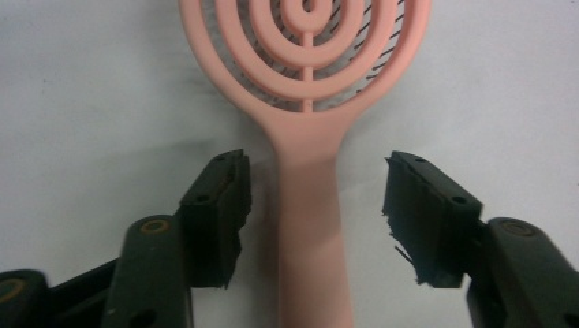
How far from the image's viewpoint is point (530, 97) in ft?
0.43

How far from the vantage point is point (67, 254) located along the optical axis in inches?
4.40

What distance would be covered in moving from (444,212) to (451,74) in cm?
8.3

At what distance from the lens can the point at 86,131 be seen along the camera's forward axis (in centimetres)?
10.8

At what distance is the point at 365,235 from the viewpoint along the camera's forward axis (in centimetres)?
12.8

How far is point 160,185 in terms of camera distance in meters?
0.11

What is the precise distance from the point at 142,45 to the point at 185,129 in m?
0.03

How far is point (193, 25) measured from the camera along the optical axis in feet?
0.24

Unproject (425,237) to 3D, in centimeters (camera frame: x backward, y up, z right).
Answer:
(-7.5, -1.9, 3.5)

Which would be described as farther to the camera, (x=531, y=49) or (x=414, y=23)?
(x=531, y=49)

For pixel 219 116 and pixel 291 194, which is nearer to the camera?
pixel 291 194

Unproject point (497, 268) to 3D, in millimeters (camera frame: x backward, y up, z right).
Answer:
(-58, -21, 41)

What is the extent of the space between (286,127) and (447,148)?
3.30 inches

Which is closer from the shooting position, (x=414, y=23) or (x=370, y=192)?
(x=414, y=23)

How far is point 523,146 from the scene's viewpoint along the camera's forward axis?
13.4 cm

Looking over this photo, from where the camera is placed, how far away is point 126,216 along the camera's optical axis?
0.372 feet

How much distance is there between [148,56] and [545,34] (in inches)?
6.59
